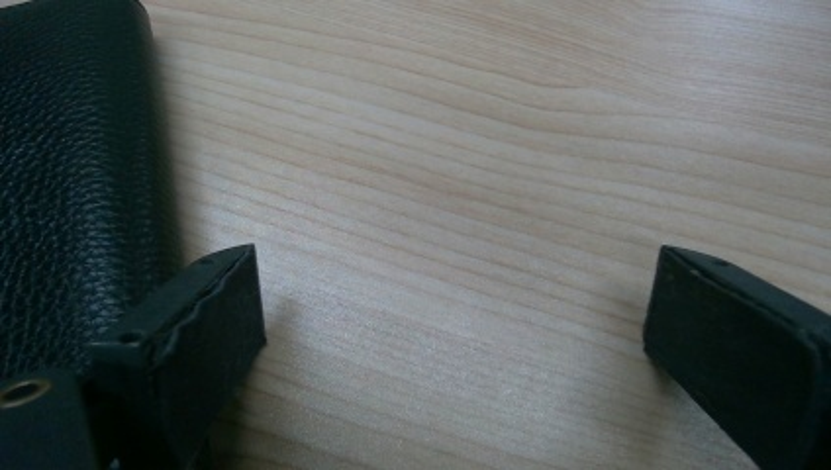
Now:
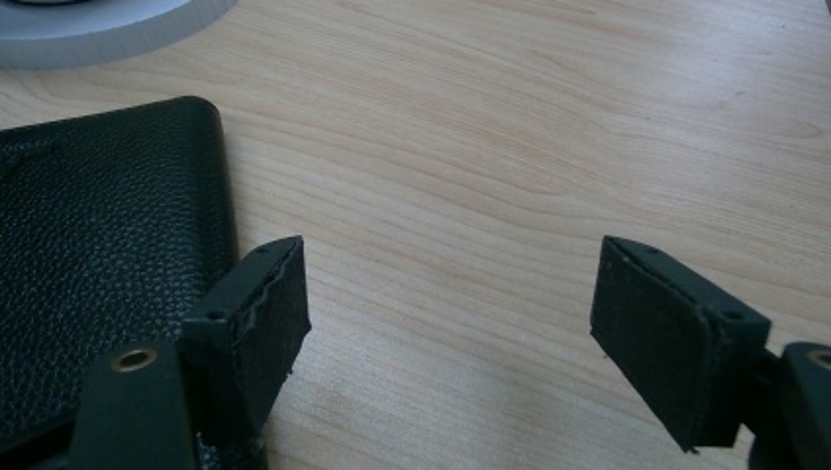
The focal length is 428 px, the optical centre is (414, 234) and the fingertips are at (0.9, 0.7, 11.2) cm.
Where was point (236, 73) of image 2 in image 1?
out of view
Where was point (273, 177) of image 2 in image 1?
[219, 87]
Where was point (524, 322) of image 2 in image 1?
[537, 245]
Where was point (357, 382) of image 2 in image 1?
[326, 330]
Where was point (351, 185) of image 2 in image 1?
[317, 90]
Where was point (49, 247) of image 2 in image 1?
out of view
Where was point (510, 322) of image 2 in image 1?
[519, 246]
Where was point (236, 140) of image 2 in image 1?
[172, 45]
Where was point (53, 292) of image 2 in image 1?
out of view
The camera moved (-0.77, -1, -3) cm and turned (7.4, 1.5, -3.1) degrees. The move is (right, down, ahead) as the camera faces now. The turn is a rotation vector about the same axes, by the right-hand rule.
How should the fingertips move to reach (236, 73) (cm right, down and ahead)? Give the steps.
Match in image 1: out of view, so can't triangulate
Estimated depth ≈ 20.4 cm
Right of the camera ≈ -8.6 cm
Down from the camera ≈ -7.8 cm
Offset = (right, down, depth) − fingertips = (-8.6, -7.8, 20.4) − (0.9, 0.7, 11.2) = (-9.5, -8.5, 9.2) cm
Would the fingertips close on that exact spot? no
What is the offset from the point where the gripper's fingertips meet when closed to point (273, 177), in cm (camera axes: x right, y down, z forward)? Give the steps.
Match in image 1: (219, 87)
Lens distortion: small
Without the rotation = (219, 87) rotated by (-7.4, -1.5, 3.1) degrees = (219, 135)
Disparity in x = 219 − 273 = -54 px
Pixels from centre = 219 − 414 = -195 px
Depth = (focal length × move right − pixels from centre × move ahead) ÷ disparity = (428 × (-0.77) − (-195) × (-3)) ÷ (-54) = (-329.56 − 585) ÷ (-54) = -914.56 ÷ (-54) = 16.9 cm
Right of the camera = (x − centre x) × depth ÷ focal length = (273 − 414) × 16.9 ÷ 428 = -5.6 cm
Down from the camera = (y − centre y) × depth ÷ focal length = (177 − 234) × 16.9 ÷ 428 = -2.3 cm
Offset = (right, down, depth) − fingertips = (-5.6, -2.3, 16.9) − (0.9, 0.7, 11.2) = (-6.5, -3.0, 5.7) cm
Would the fingertips close on that exact spot? no
